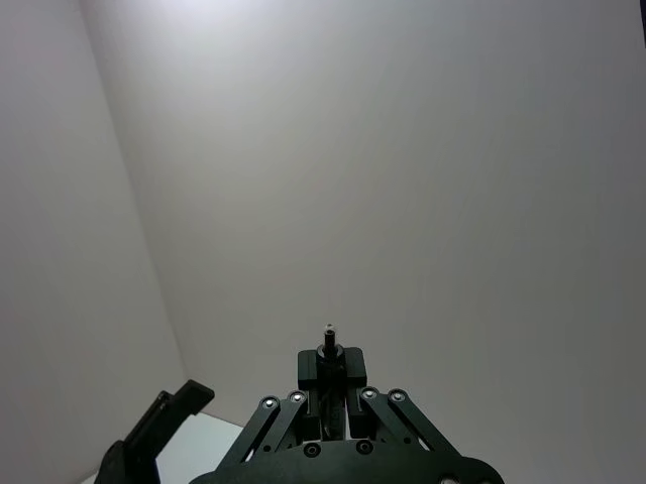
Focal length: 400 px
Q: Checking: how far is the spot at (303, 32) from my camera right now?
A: The depth is 530 mm.
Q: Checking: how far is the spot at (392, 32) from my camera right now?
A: The depth is 454 mm.
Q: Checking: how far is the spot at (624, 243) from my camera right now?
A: The depth is 364 mm.
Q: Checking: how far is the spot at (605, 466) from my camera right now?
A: The depth is 425 mm.
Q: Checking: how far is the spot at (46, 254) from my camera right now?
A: The depth is 767 mm.
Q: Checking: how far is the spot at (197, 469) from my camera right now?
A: The depth is 779 mm.
